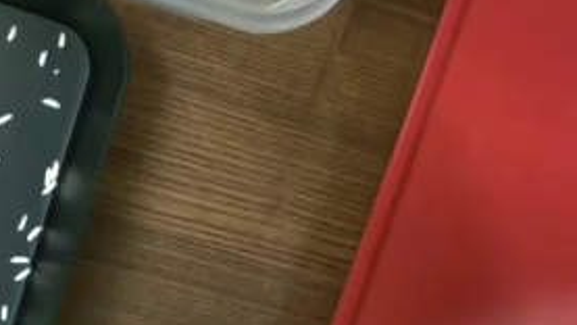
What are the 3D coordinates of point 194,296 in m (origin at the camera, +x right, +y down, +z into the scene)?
(-0.035, 0.049, 0.245)

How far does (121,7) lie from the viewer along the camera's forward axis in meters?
0.225

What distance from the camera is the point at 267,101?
0.245 m

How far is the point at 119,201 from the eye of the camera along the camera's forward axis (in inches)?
9.15

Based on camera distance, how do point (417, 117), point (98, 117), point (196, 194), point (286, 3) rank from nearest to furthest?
point (286, 3)
point (98, 117)
point (196, 194)
point (417, 117)

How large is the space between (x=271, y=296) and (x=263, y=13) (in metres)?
0.139

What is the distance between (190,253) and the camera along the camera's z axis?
0.796 ft

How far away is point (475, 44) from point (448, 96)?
21 millimetres

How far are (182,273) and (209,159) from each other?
0.140 ft

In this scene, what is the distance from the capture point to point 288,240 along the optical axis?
25.3 centimetres

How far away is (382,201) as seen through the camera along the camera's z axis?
261 mm

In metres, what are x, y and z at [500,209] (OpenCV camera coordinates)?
(0.079, 0.018, 0.275)

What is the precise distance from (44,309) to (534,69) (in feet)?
0.654

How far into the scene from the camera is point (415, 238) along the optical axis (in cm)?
26.7

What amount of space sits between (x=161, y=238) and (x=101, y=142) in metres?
0.042

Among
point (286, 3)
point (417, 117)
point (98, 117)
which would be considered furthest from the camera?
point (417, 117)

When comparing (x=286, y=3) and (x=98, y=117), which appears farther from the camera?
(x=98, y=117)

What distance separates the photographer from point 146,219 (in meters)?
0.236

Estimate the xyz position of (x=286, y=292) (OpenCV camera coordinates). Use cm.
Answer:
(-0.2, 4.8, 25.6)

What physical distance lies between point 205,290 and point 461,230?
0.100 meters

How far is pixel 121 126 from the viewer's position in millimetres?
230

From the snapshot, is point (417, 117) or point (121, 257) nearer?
point (121, 257)

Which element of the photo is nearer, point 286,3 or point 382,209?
point 286,3
